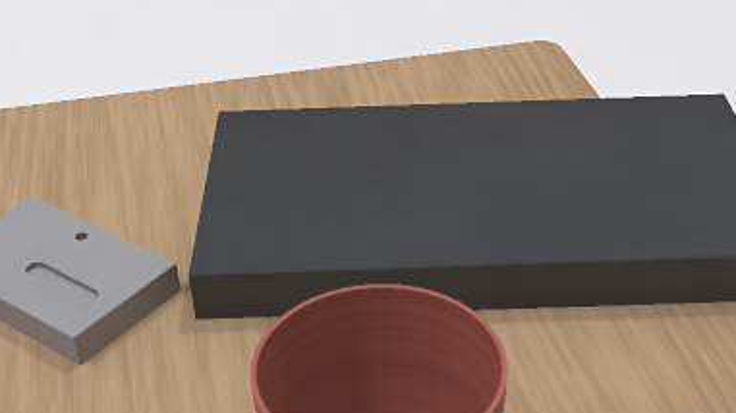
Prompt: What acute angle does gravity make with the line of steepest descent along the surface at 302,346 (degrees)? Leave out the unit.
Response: 4

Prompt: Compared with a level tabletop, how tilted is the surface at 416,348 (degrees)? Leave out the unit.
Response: 84

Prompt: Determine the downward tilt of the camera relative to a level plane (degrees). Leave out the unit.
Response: 35

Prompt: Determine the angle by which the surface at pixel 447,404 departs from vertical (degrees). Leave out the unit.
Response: 11

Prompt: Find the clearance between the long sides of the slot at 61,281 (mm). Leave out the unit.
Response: 9

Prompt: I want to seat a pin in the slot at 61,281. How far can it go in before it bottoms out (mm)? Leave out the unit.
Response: 3

